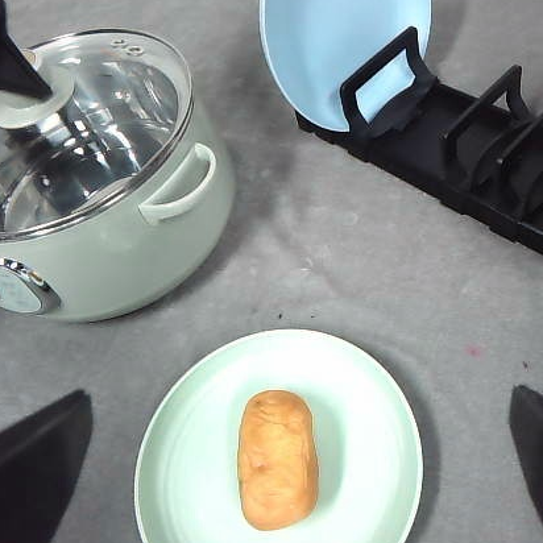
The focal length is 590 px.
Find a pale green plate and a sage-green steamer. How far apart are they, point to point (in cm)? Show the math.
Pale green plate: at (368, 436), depth ≈ 42.2 cm
Sage-green steamer: at (120, 252), depth ≈ 45.3 cm
Offset in the image plane ≈ 22.6 cm
Depth offset = 45.3 − 42.2 = 3.1 cm
Distance = √(offset in the image plane² + depth offset²) = √(22.6² + 3.1²) = 22.8 cm
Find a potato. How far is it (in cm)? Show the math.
Position in the image: (277, 457)
Opposite edges: (269, 390), (284, 527)
Apparent span = √((284 − 269)² + (527 − 390)²) = 138 px
True span ≈ 8.8 cm
Distance from the camera = focal length × true span ÷ apparent span = 590 × 8.8 ÷ 138 = 37.6 cm
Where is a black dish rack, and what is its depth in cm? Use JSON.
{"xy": [502, 162], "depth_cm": 46.0}
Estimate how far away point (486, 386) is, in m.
0.436
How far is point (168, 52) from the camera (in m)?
0.518
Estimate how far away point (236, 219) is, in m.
0.575
